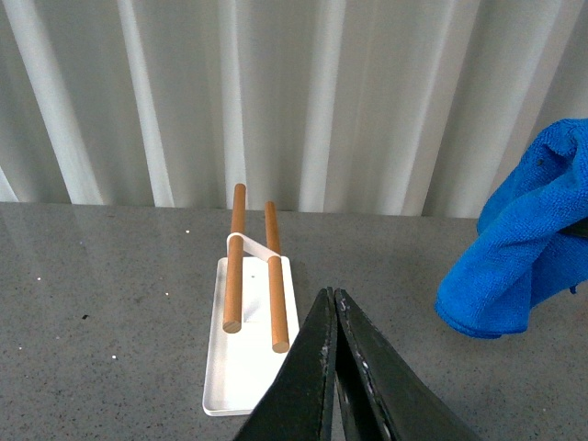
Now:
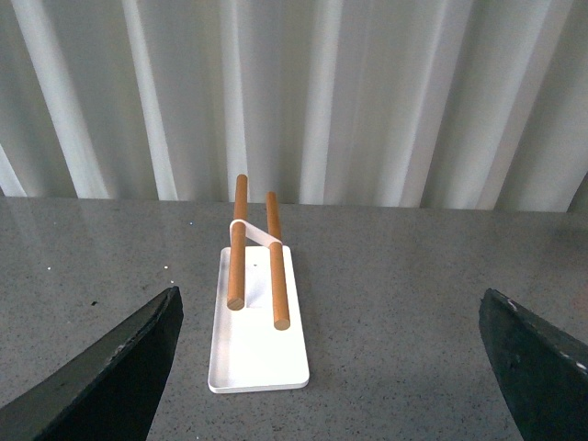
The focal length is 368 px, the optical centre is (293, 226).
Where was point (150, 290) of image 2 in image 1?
[143, 303]
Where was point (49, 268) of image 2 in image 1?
[39, 279]
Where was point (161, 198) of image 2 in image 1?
[157, 205]
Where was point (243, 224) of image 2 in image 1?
[240, 238]
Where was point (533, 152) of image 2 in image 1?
hidden
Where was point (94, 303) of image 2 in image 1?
[85, 317]
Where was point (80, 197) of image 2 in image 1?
[73, 202]
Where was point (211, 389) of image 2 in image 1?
[206, 411]
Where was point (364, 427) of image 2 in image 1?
out of view
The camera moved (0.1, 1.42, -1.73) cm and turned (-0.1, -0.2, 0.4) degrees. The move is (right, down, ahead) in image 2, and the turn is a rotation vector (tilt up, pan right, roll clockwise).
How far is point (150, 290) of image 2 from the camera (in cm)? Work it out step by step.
Same point in image 1: (143, 303)
Lens distortion: small
Without the rotation = (143, 303) rotated by (0.1, 0.2, -0.4) degrees = (145, 303)
Parallax in y = 303 - 290 = 13 px
Pixels from centre = 303 - 226 = 77 px
Depth = (focal length * move down - pixels from centre * move ahead) / parallax = (368 * 1.42 - 77 * (-1.73)) / 13 = (522.56 - (-133.21)) / 13 = 655.77 / 13 = 50.4 cm
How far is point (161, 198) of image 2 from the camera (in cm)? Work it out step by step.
Same point in image 1: (157, 205)
Lens distortion: small
Without the rotation = (157, 205) rotated by (0.1, 0.2, -0.4) degrees = (158, 205)
Parallax in y = 205 - 198 = 7 px, too small to triangulate
Depth ≈ 73.0 cm
